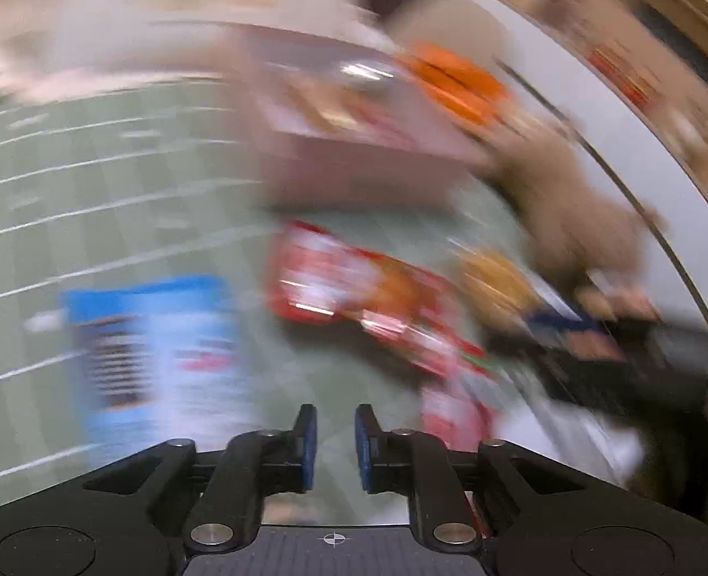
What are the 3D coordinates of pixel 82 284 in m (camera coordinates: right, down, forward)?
(-0.149, -0.004, 0.193)

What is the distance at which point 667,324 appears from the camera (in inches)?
7.70

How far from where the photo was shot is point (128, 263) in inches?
8.43

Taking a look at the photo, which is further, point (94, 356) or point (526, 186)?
point (526, 186)

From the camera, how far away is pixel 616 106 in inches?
35.39

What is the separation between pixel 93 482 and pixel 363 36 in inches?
29.98

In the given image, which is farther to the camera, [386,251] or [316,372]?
[386,251]

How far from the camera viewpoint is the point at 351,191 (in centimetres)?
31.0

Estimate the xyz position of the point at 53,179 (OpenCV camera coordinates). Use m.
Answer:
(-0.203, -0.078, 0.220)

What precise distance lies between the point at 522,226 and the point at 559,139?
0.117 meters

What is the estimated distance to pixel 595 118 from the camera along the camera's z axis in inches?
37.81

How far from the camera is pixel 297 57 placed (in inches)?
14.92

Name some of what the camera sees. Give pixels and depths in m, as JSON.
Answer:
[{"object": "blue packet", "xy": [155, 347], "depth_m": 0.184}, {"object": "red pouch", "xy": [342, 286], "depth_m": 0.248}]

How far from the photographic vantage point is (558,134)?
42.5cm

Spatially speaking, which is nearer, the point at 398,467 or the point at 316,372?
the point at 398,467

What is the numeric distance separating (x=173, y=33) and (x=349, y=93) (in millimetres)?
189

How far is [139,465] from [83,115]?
315 mm

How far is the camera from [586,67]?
3.050 feet
